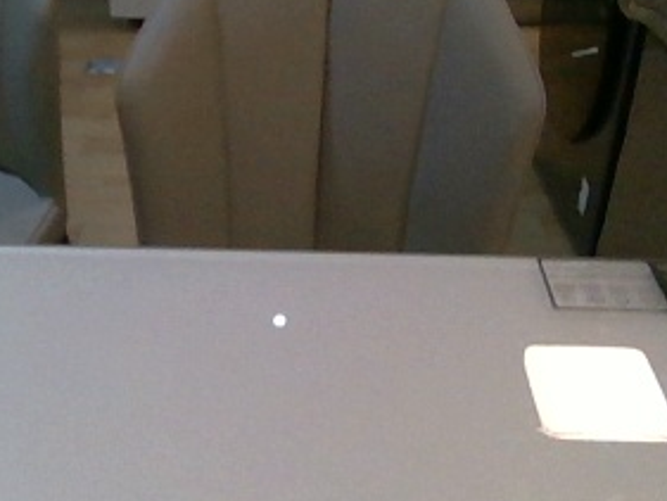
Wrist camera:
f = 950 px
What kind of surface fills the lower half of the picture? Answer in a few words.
A smooth, flat grey tabletop
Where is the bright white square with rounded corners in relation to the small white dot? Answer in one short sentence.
The white square is to the right of the dot and a little lower, on the same grey surface.
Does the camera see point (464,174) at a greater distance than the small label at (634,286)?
Yes.
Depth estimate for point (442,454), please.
63 centimetres.
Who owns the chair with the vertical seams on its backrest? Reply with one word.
Unknown
